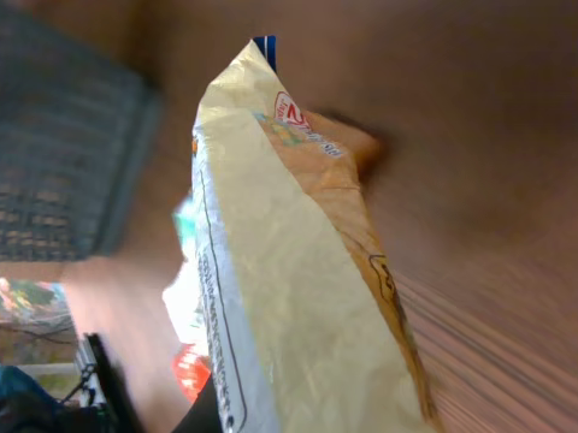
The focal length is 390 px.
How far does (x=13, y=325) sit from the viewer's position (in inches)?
92.06

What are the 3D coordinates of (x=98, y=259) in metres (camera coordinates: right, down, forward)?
(-0.379, 0.085, 0.746)

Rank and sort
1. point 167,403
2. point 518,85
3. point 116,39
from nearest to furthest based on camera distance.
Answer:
1. point 518,85
2. point 167,403
3. point 116,39

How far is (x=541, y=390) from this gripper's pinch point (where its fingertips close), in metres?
0.19

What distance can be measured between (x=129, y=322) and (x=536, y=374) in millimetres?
534

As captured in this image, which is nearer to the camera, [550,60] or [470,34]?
[550,60]

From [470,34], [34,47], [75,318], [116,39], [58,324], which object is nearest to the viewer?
[470,34]

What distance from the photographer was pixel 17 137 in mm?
530

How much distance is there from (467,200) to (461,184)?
0.039 ft

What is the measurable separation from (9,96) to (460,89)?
559 millimetres

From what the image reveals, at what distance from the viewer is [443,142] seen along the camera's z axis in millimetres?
276

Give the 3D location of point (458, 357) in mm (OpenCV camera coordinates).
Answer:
(101, 85, 242)

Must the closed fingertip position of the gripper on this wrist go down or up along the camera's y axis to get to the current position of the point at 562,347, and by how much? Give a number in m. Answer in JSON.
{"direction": "down", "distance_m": 0.032}

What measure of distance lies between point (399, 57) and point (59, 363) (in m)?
2.81

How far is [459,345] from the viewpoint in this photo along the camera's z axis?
0.797ft

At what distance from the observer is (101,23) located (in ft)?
3.03

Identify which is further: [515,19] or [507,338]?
[515,19]

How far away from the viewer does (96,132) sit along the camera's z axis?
1.991ft

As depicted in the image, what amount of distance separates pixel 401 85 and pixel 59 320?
9.445 feet

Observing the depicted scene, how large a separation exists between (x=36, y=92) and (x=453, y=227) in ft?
1.86

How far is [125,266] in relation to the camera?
2.094 ft

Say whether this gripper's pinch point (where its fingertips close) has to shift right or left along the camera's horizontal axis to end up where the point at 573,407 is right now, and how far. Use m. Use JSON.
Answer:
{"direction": "right", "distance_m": 0.146}

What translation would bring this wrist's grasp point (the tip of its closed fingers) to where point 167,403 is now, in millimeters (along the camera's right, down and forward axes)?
(-141, 194, 370)

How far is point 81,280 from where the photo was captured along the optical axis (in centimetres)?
79.7

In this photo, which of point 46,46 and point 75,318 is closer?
point 46,46

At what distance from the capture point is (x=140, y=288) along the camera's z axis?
22.79 inches

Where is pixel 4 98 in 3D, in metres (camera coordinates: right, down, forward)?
(-0.391, -0.163, 0.503)
